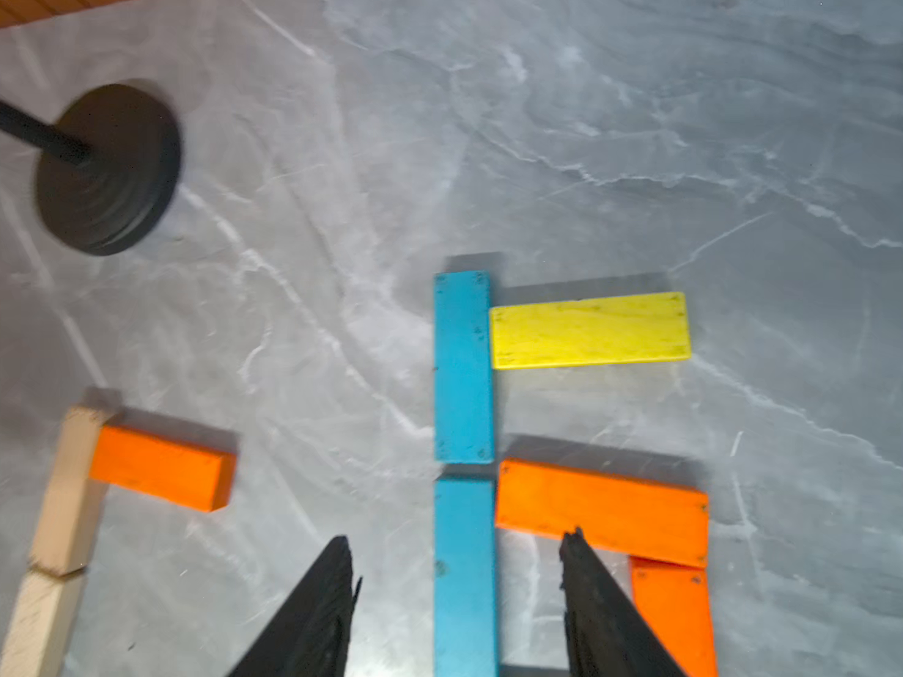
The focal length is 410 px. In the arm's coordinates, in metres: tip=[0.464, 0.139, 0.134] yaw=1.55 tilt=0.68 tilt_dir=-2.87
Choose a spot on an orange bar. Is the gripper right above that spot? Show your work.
Orange bar: pixel (672, 602)
Where the gripper would land: (509, 482)
Error right in the image ≈ 0.068 m
Error up in the image ≈ -0.044 m
Image right, in the arm's axes = (cos(yaw), sin(yaw)) = (cos(1.55), sin(1.55)) = (0.021, 1.000)
Image up, in the arm's axes = (-sin(yaw), cos(yaw)) = (-1.000, 0.021)
Move = error right * image right + error up * image up = 0.068 * (0.021, 1.000) + (-0.044) * (-1.000, 0.021) = (0.045, 0.067) m
Goal = tip + move = (0.464, 0.139) + (0.045, 0.067) = (0.509, 0.206) m
Length of the move = sqrt(0.045^2 + 0.067^2) = 0.081 m
Lined up (within 0.02 m)? 0.081 >= 0.02, so no
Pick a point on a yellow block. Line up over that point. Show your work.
Yellow block: pixel (627, 329)
Where the gripper would land: (509, 482)
Error right in the image ≈ 0.056 m
Error up in the image ≈ 0.066 m
Image right, in the arm's axes = (cos(yaw), sin(yaw)) = (cos(1.55), sin(1.55)) = (0.021, 1.000)
Image up, in the arm's axes = (-sin(yaw), cos(yaw)) = (-1.000, 0.021)
Move = error right * image right + error up * image up = 0.056 * (0.021, 1.000) + 0.066 * (-1.000, 0.021) = (-0.065, 0.057) m
Goal = tip + move = (0.464, 0.139) + (-0.065, 0.057) = (0.399, 0.196) m
Length of the move = sqrt((-0.065)^2 + 0.057^2) = 0.086 m
Already lined up (within 0.02 m)? 0.086 >= 0.02, so no
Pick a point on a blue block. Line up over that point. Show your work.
Blue block: pixel (464, 497)
Where the gripper would land: (509, 482)
Error right in the image ≈ -0.022 m
Error up in the image ≈ -0.008 m
Image right, in the arm's axes = (cos(yaw), sin(yaw)) = (cos(1.55), sin(1.55)) = (0.021, 1.000)
Image up, in the arm's axes = (-sin(yaw), cos(yaw)) = (-1.000, 0.021)
Move = error right * image right + error up * image up = -0.022 * (0.021, 1.000) + (-0.008) * (-1.000, 0.021) = (0.008, -0.022) m
Goal = tip + move = (0.464, 0.139) + (0.008, -0.022) = (0.472, 0.117) m
Length of the move = sqrt(0.008^2 + (-0.022)^2) = 0.023 m
Already lined up (within 0.02 m)? 0.023 >= 0.02, so no
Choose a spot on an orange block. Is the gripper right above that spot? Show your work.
Orange block: pixel (644, 518)
Where the gripper would land: (509, 482)
Error right in the image ≈ 0.058 m
Error up in the image ≈ -0.013 m
Image right, in the arm's axes = (cos(yaw), sin(yaw)) = (cos(1.55), sin(1.55)) = (0.021, 1.000)
Image up, in the arm's axes = (-sin(yaw), cos(yaw)) = (-1.000, 0.021)
Move = error right * image right + error up * image up = 0.058 * (0.021, 1.000) + (-0.013) * (-1.000, 0.021) = (0.014, 0.058) m
Goal = tip + move = (0.464, 0.139) + (0.014, 0.058) = (0.478, 0.197) m
Length of the move = sqrt(0.014^2 + 0.058^2) = 0.060 m
Lined up (within 0.02 m)? 0.060 >= 0.02, so no
